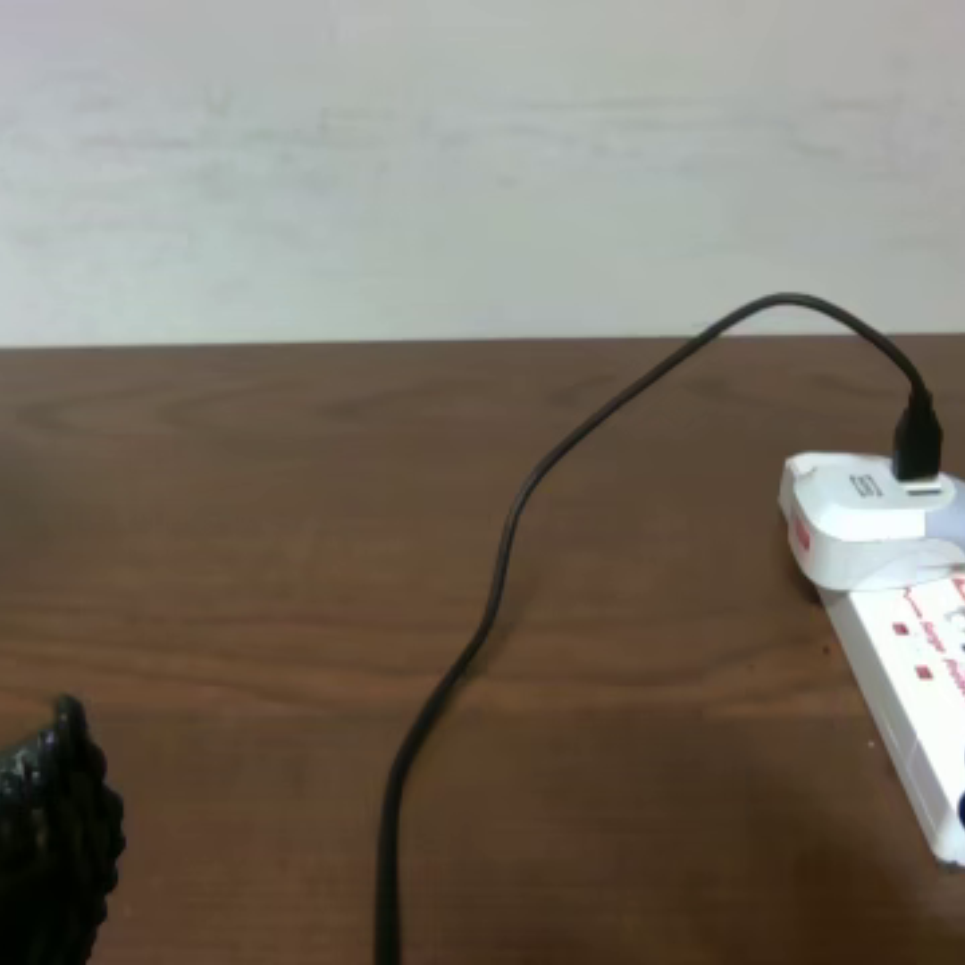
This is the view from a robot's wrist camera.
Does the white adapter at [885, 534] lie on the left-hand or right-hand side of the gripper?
From what I can see, right.
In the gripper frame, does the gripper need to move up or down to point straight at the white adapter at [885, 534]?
Move the gripper down.
